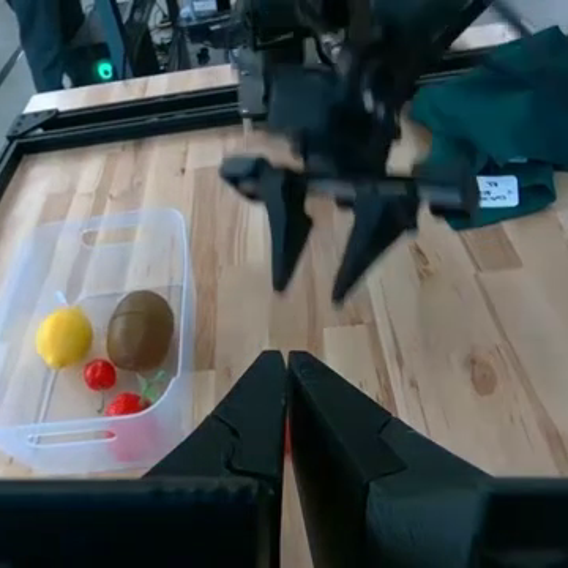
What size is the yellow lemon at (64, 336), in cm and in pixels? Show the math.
Actual span ~ 4.9 cm
Edge pixels: (64, 308), (64, 366)
Span in pixels = 366 - 308 = 58 px
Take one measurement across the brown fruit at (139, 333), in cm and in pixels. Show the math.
Actual span ~ 6.3 cm
Edge pixels: (139, 291), (139, 369)
Span in pixels = 369 - 291 = 78 px
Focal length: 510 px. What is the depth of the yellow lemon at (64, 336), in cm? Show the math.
Depth = focal length * actual span / span in pixels = 510 * 4.9 / 58 = 43.1 cm
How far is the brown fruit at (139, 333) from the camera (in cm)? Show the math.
Depth = focal length * actual span / span in pixels = 510 * 6.3 / 78 = 41.2 cm
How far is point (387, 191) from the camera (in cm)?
33.0
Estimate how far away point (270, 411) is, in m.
0.076
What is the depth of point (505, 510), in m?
0.036
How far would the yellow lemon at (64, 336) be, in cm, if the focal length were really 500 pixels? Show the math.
Depth = focal length * actual span / span in pixels = 500 * 4.9 / 58 = 42.2 cm
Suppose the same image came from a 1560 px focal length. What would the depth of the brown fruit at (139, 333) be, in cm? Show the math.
Depth = focal length * actual span / span in pixels = 1560 * 6.3 / 78 = 126.0 cm
